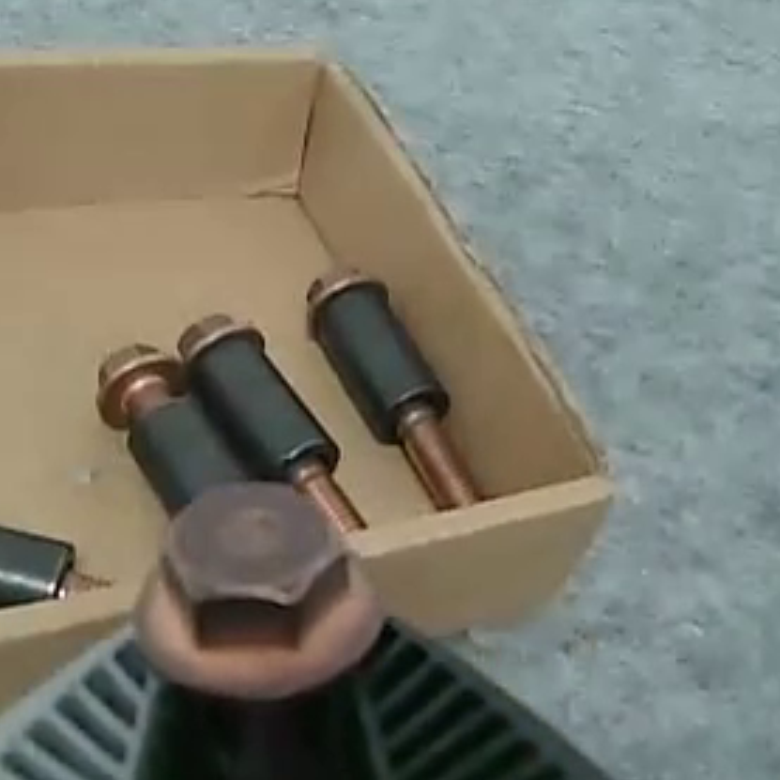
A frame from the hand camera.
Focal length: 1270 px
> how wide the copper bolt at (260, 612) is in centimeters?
~1.9 centimetres
